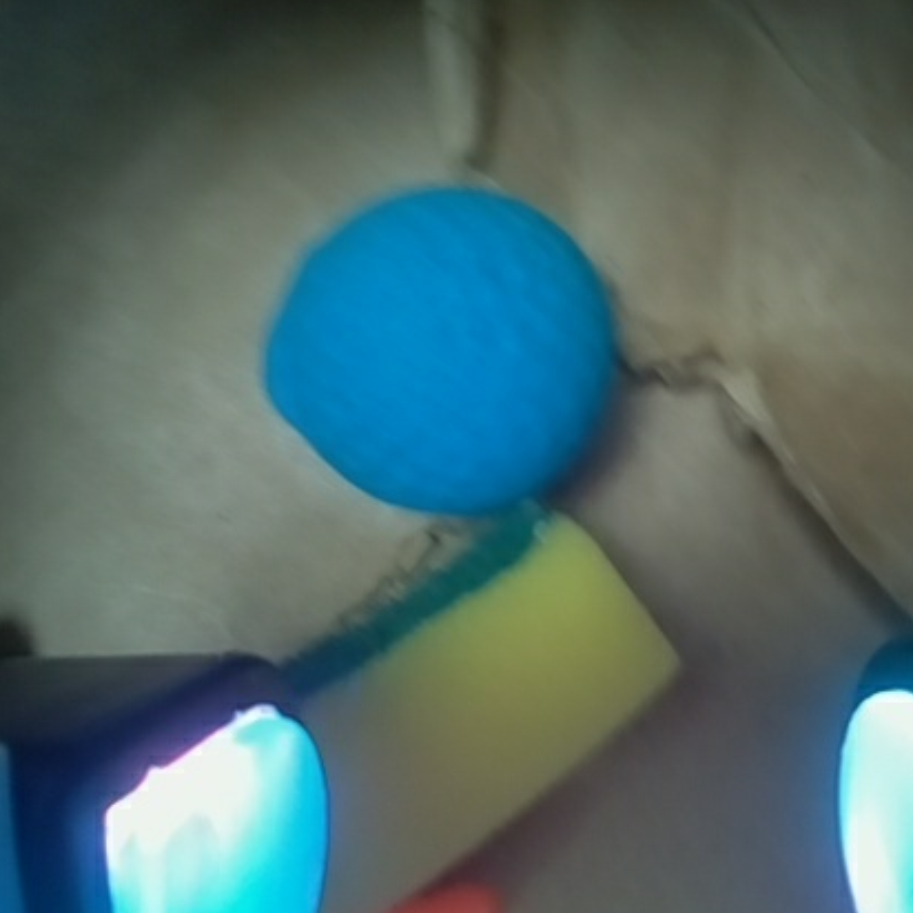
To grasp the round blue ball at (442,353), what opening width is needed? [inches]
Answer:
approx. 1.5 inches
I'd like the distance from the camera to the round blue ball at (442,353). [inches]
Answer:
approx. 3.2 inches
